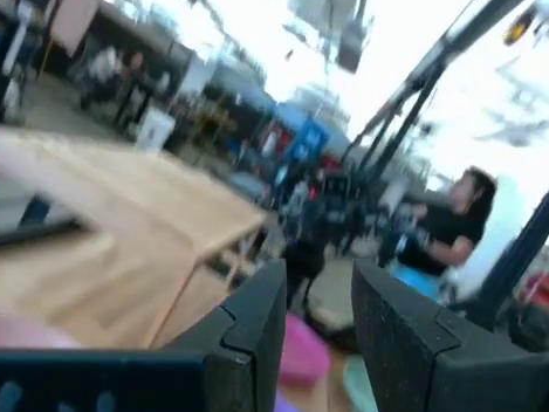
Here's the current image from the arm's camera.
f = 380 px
camera-to-point column 427, row 354 distance: 0.2 ft.
point column 286, row 54 camera range: 14.3 ft.
point column 342, row 29 camera distance: 13.7 ft.
